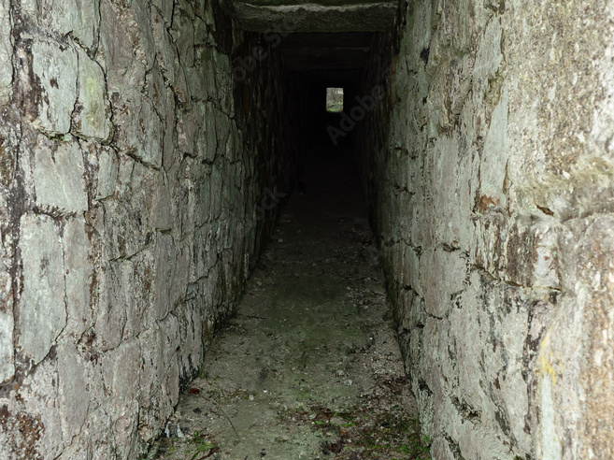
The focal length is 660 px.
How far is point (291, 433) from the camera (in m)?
2.282
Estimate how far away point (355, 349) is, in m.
2.838
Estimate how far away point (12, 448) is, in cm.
129.7
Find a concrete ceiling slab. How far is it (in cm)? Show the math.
Pixel: (318, 18)
Edges: (239, 18), (394, 18)
Apparent size = 394 - 239 = 155 px
Real size ≈ 72.6 cm
Depth = focal length × real size / apparent size = 660 × 72.6 / 155 = 309.1 cm
